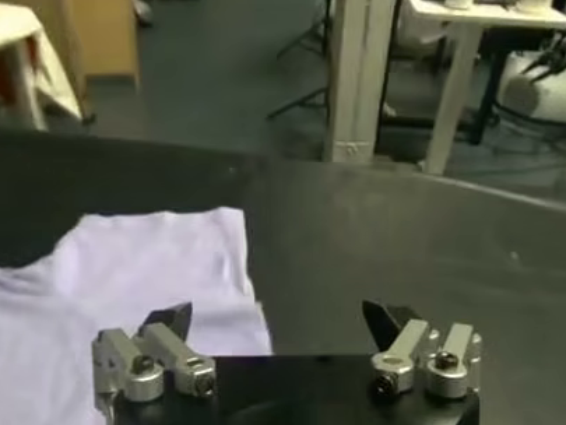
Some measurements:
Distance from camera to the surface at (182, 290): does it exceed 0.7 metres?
nope

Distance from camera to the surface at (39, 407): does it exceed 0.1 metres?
yep

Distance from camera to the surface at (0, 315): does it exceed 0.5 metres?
nope

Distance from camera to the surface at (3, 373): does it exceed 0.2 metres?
yep

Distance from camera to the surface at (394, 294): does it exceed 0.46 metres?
nope

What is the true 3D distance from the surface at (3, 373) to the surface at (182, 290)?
112 millimetres

